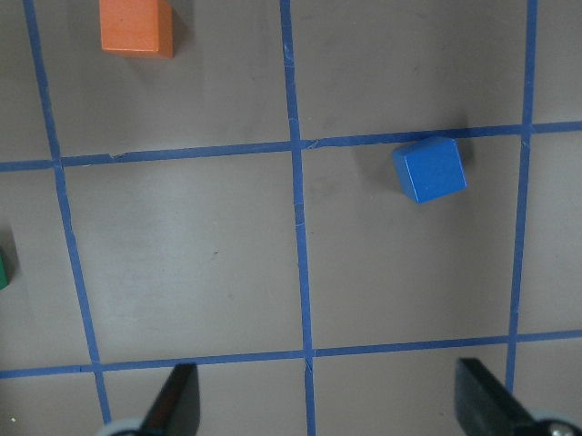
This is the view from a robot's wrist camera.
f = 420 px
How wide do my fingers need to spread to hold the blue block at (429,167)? ~0.059 metres
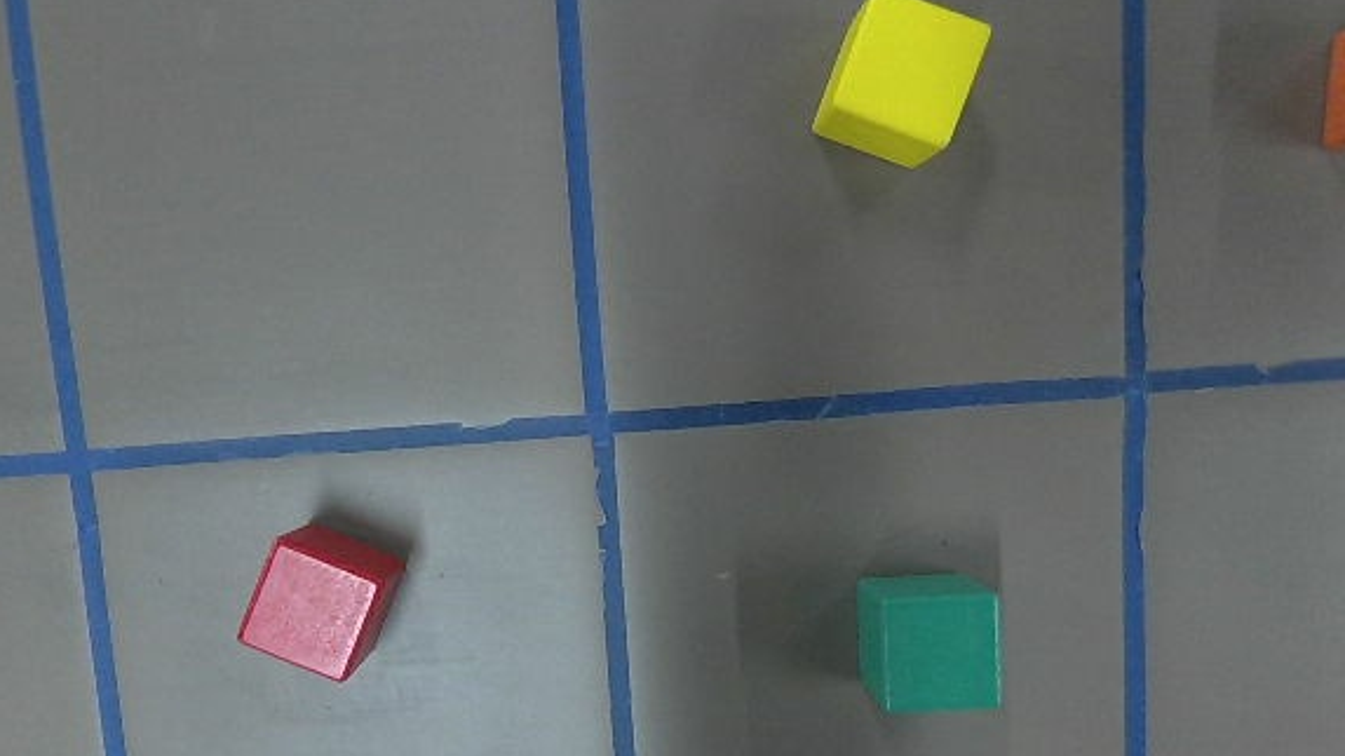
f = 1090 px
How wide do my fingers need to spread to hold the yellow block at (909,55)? ~0.054 metres
